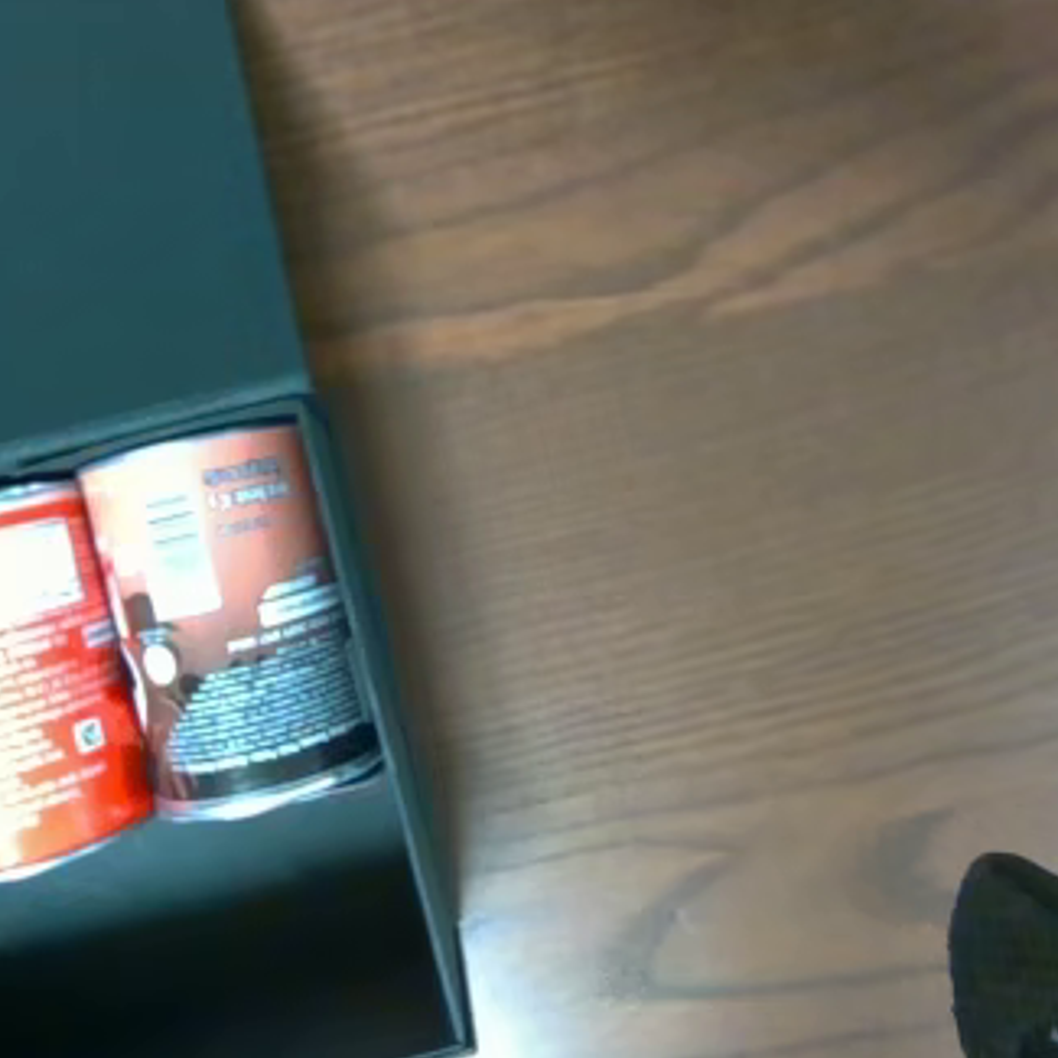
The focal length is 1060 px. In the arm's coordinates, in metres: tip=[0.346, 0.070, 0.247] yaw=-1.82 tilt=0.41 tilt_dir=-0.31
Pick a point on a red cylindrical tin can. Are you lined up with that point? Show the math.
Red cylindrical tin can: at (213, 545)
Where the gripper would land: (405, 645)
Offset right in the picture ≈ -0.052 m
Offset up in the picture ≈ 0.033 m
Picture right, in the arm's axes = (cos(yaw), sin(yaw)) = (cos(-1.82), sin(-1.82)) = (-0.247, -0.969)
Picture up, in the arm's axes = (-sin(yaw), cos(yaw)) = (0.969, -0.247)
Move = offset right × picture right + offset up × picture up = -0.052 × (-0.247, -0.969) + 0.033 × (0.969, -0.247) = (0.045, 0.042) m
Target = tip + move = (0.346, 0.070) + (0.045, 0.042) = (0.391, 0.112) m
Distance to move = √(0.045² + 0.042²) = 0.062 m
Lined up (within 0.02 m)? 0.062 ≥ 0.02, so no
